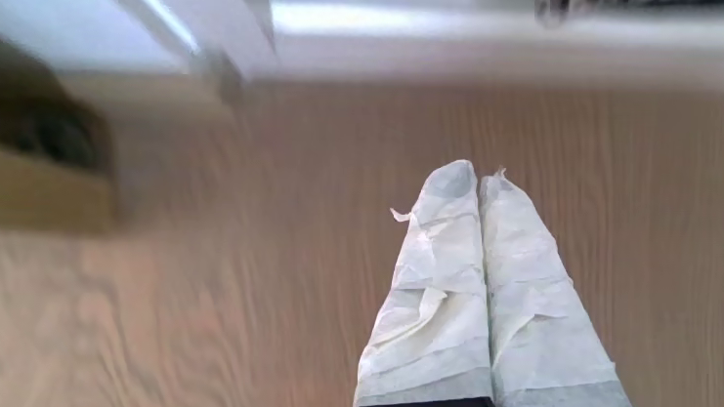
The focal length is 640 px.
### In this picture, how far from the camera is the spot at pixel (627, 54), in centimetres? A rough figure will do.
That's 43 centimetres.

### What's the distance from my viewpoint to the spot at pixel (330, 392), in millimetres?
I'd say 458 millimetres.

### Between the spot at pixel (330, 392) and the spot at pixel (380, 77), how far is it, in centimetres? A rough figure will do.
That's roughly 23 centimetres.

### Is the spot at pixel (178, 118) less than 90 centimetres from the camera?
yes

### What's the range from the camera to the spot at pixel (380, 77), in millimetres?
Maybe 472 millimetres.

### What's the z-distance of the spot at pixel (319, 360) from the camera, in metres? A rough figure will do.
It's 0.46 metres away.

